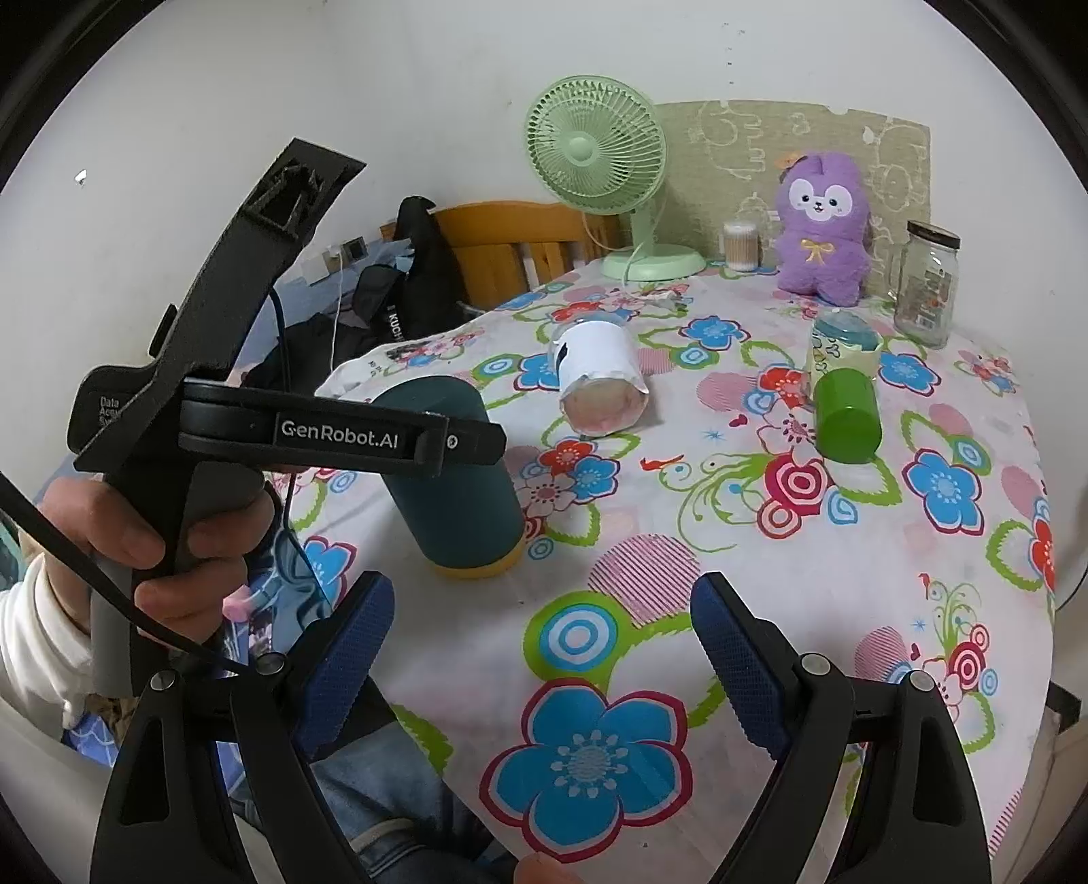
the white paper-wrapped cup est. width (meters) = 0.058
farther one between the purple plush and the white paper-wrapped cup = purple plush
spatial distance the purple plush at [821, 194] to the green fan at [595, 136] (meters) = 0.308
